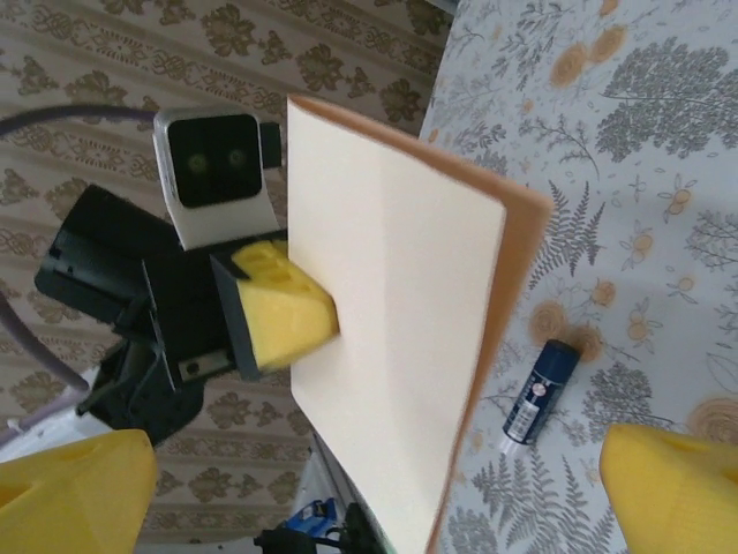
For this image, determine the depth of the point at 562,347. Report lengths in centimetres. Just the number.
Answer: 33.1
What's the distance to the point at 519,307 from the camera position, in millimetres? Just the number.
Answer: 406
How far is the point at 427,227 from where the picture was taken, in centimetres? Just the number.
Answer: 10.4
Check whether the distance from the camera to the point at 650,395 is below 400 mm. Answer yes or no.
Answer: Yes.
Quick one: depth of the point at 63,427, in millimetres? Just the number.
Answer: 292
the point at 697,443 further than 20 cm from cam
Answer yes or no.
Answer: No.
